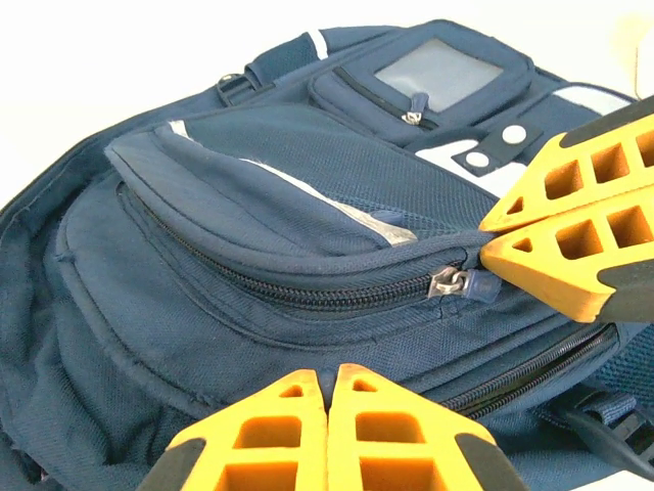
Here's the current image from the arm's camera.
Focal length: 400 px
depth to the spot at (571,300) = 104 mm
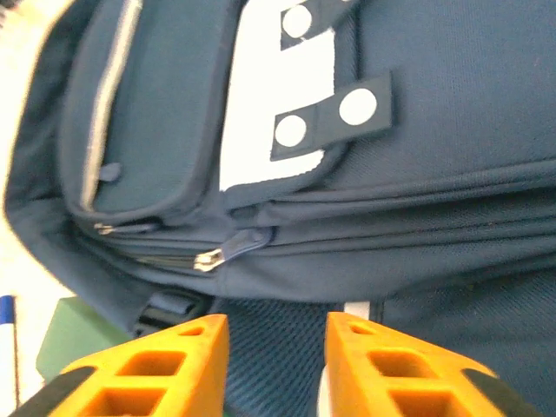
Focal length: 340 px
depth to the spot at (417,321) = 125 mm
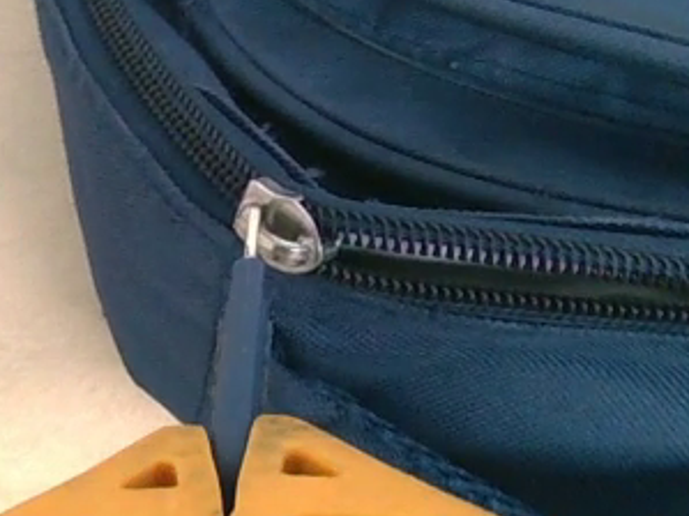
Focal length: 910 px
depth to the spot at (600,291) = 126 mm
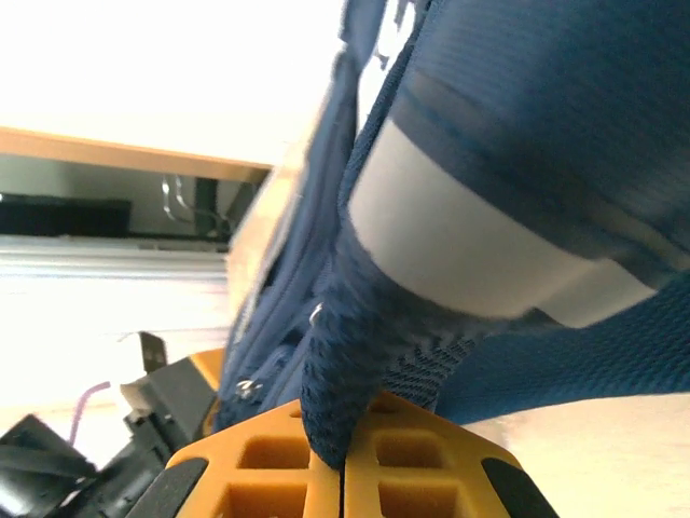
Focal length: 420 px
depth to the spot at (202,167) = 678 mm
